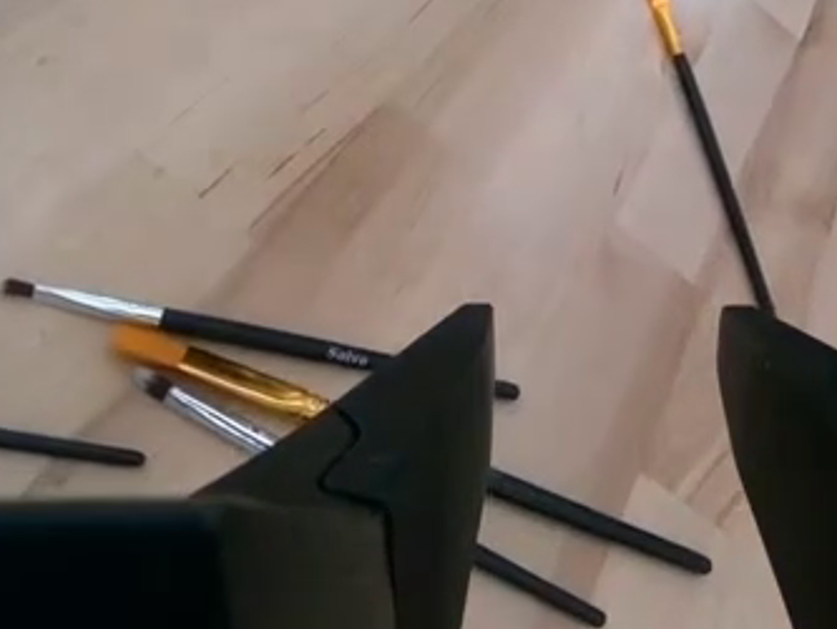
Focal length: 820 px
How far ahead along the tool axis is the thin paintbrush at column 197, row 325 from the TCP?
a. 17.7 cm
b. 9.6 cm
b

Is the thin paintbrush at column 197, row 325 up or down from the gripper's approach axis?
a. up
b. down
b

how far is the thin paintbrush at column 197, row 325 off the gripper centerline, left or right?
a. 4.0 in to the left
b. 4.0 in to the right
a

